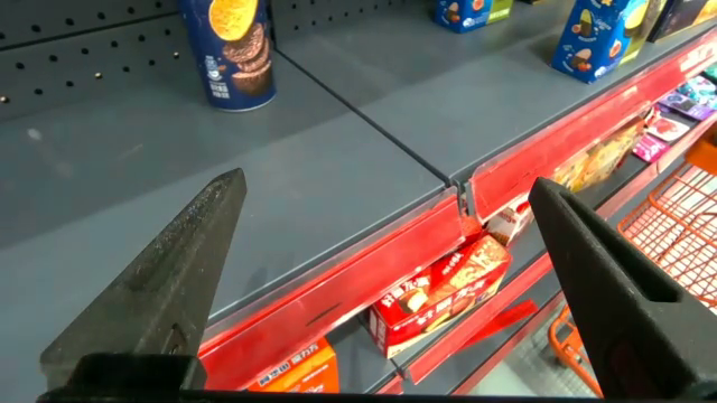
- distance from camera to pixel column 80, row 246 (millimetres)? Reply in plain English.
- Approximately 226 millimeters.
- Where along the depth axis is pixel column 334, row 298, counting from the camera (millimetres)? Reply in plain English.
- Approximately 230 millimeters.
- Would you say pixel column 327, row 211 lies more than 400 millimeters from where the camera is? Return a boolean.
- false
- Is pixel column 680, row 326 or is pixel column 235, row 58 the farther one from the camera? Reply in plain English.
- I'd go with pixel column 235, row 58.
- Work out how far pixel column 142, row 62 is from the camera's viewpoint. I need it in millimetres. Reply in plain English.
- Maybe 340 millimeters.
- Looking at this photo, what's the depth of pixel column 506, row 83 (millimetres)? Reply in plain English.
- Looks like 354 millimeters.
